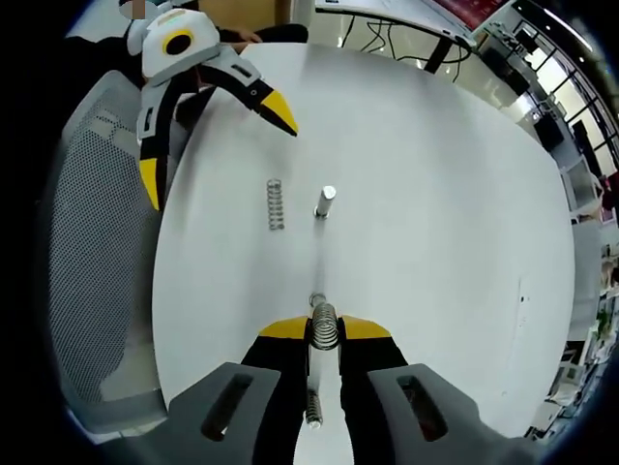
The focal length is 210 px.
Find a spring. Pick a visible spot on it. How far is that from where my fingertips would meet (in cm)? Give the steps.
Where the fingertips would meet: at (323, 324), depth ≈ 12.5 cm
Spring: at (274, 184), depth ≈ 21.4 cm
Ahead = object depth − fingertip depth = 21.4 − 12.5 = 8.9 cm
Right of the fingertips ≈ -5.0 cm
Down from the fingertips ≈ -11.1 cm
Total distance = √(ahead² + right² + down²) = √(8.9² + (-5.0)² + (-11.1)²) = 15.1 cm
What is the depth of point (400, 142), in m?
0.25
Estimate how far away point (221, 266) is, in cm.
19.3
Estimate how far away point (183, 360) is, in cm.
16.2
